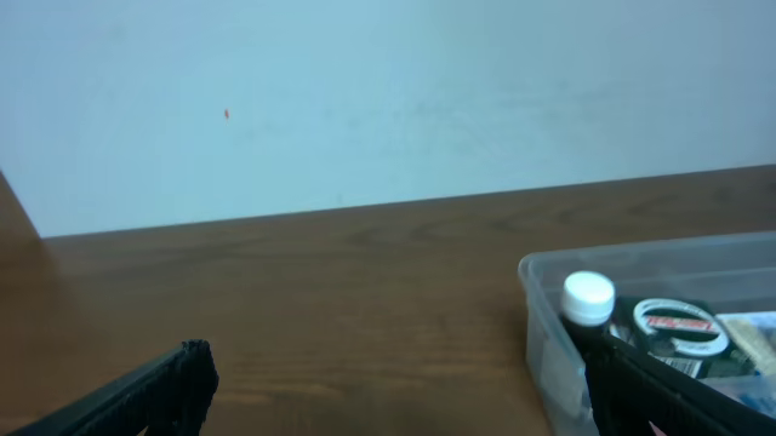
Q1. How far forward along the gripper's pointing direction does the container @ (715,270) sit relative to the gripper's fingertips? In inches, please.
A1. 7.8 inches.

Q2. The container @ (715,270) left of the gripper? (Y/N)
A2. N.

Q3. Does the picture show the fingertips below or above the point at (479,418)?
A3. Above.

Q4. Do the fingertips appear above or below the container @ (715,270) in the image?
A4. Below.

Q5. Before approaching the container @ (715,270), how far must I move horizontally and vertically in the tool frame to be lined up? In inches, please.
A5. 10.5 inches to the right, 4.2 inches down.

